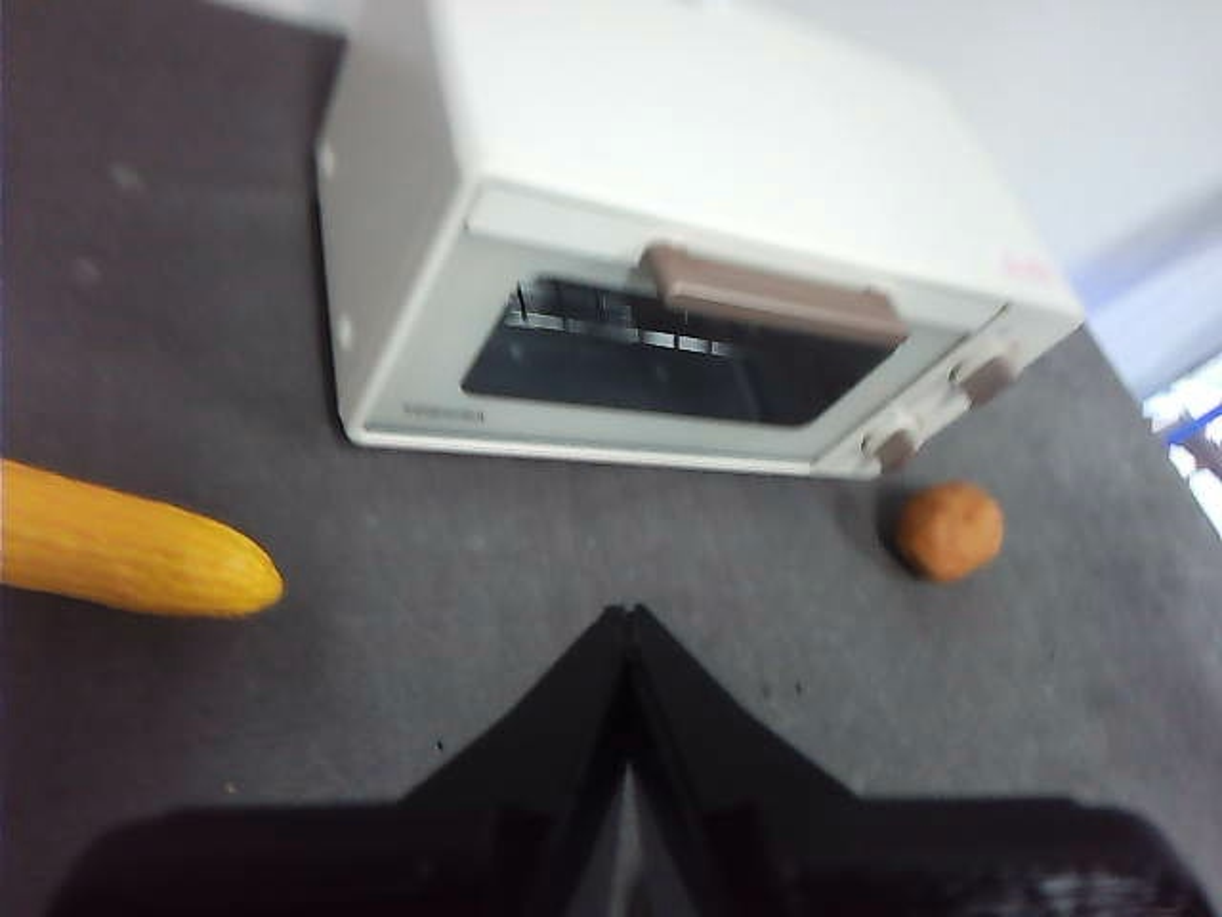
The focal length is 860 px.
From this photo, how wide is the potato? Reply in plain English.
It's about 0.074m across.
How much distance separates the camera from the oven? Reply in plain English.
Estimated at 0.346m.
